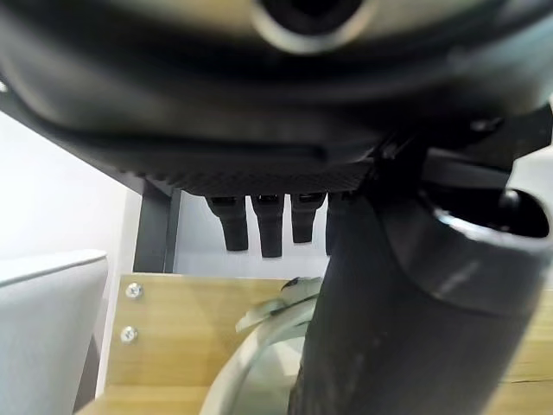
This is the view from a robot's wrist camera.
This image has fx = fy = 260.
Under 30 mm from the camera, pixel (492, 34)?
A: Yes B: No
B: No

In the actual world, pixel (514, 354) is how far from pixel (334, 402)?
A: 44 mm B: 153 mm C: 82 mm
A: 44 mm

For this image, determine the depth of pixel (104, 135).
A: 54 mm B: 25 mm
A: 54 mm

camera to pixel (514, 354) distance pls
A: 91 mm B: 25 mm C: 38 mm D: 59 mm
D: 59 mm

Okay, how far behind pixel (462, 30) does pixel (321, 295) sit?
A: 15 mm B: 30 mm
B: 30 mm

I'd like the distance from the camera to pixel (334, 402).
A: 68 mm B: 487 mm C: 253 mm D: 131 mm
A: 68 mm

